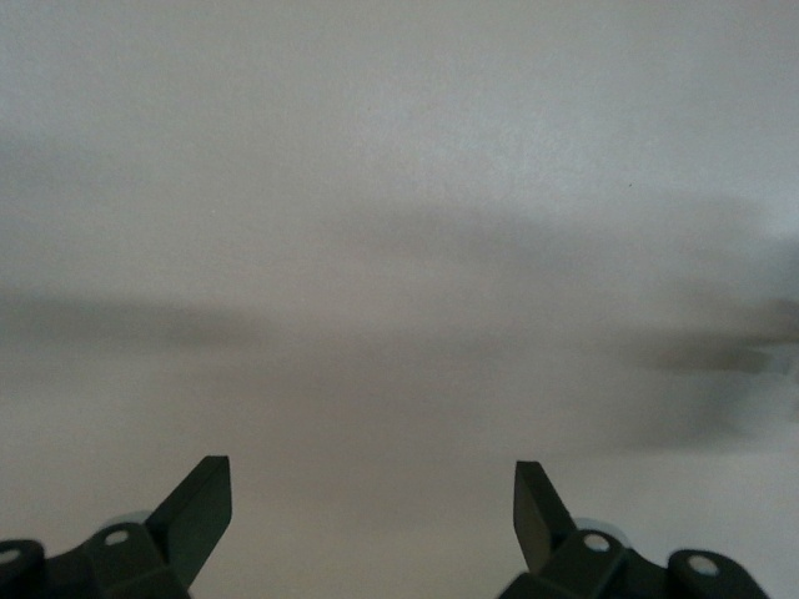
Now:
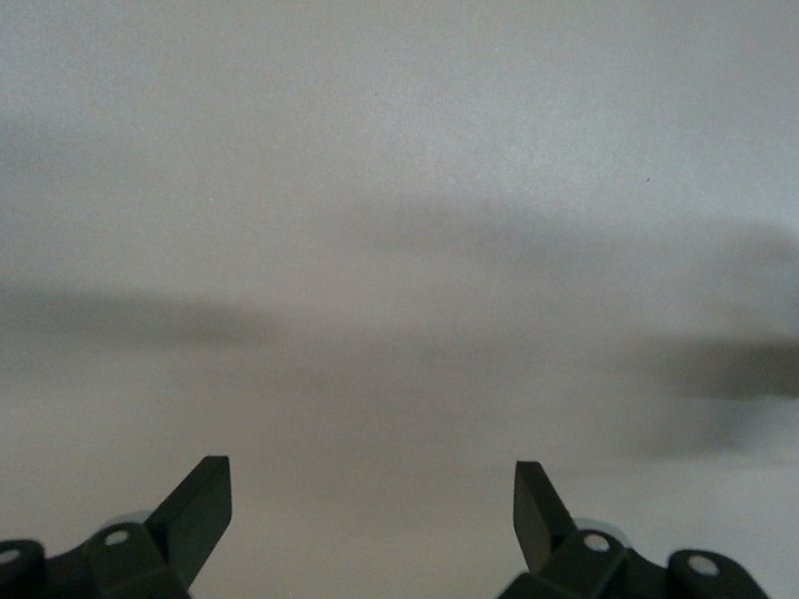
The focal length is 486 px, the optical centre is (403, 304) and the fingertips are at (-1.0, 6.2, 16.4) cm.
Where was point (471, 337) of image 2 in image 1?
[465, 338]
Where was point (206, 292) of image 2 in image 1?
[207, 299]
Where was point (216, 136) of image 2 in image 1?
[218, 152]
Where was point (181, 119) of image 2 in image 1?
[184, 136]
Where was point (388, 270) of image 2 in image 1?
[384, 275]
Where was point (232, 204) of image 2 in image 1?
[233, 215]
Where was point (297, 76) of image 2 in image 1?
[294, 94]
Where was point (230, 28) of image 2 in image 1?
[230, 49]
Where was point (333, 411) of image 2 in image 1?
[332, 411]
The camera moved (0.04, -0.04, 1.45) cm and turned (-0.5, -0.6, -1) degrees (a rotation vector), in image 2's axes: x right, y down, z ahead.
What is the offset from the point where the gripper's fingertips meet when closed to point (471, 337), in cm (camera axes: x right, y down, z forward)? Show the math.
Match in image 1: (465, 338)
Lens distortion: small
Corrected for the turn = (465, 338) rotated by (0.5, 0.6, 1) degrees = (470, 335)
Disparity in y = 335 − 337 = -2 px, too small to triangulate
Depth by eye ≈ 36.0 cm
Right of the camera = (x − centre x) × depth / focal length = (471 − 403) × 36.0 / 486 = 5.0 cm
Down from the camera = (y − centre y) × depth / focal length = (337 − 304) × 36.0 / 486 = 2.4 cm
Offset = (right, down, depth) − fingertips = (5.0, 2.4, 36.0) − (-1.0, 6.2, 16.4) = (6.0, -3.8, 19.6) cm
Is that point where the fingertips would close? no
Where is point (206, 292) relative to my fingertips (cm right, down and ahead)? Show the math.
Match in image 1: (207, 299)
Lens distortion: small
Corrected for the turn = (207, 299) rotated by (0.5, 0.6, 1) degrees = (213, 291)
Disparity in x = 213 − 206 = 7 px, too small to triangulate
Depth by eye ≈ 29.6 cm
Right of the camera = (x − centre x) × depth / focal length = (206 − 403) × 29.6 / 486 = -12.0 cm
Down from the camera = (y − centre y) × depth / focal length = (292 − 304) × 29.6 / 486 = -0.7 cm
Offset = (right, down, depth) − fingertips = (-12.0, -0.7, 29.6) − (-1.0, 6.2, 16.4) = (-11.0, -6.9, 13.2) cm
Is that point where the fingertips would close? no
